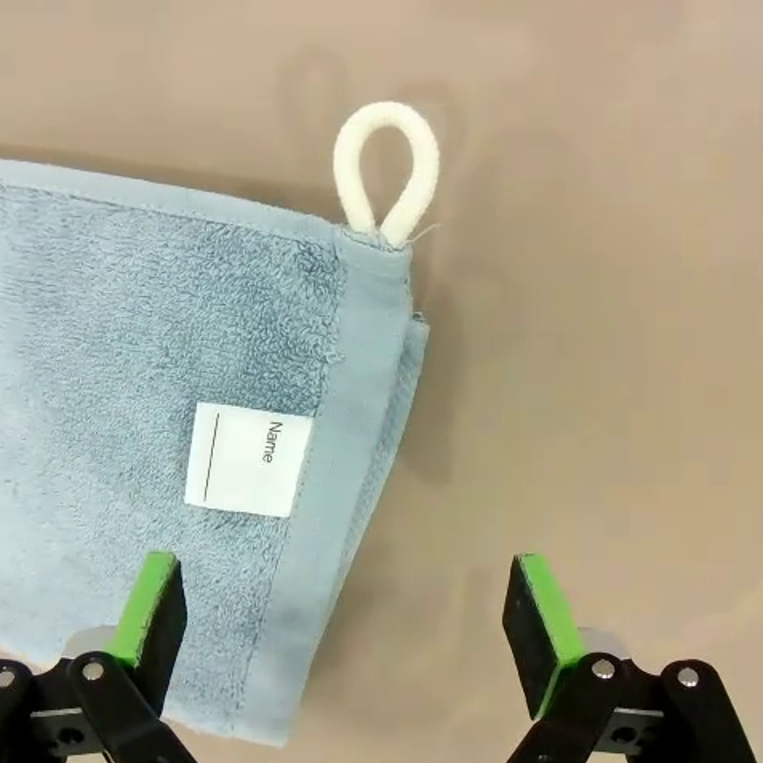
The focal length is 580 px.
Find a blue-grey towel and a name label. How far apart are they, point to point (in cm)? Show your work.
Blue-grey towel: pixel (47, 367), depth ~ 15.7 cm
Name label: pixel (248, 461), depth ~ 16.7 cm
Offset in the image plane ~ 6.7 cm
Depth offset = 16.7 - 15.7 = 1.0 cm
Total distance = sqrt(offset in the image plane**2 + depth offset**2) = sqrt(6.7**2 + 1.0**2) = 6.8 cm
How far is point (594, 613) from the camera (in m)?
0.189
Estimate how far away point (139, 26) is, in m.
0.132
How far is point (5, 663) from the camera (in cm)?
8.7
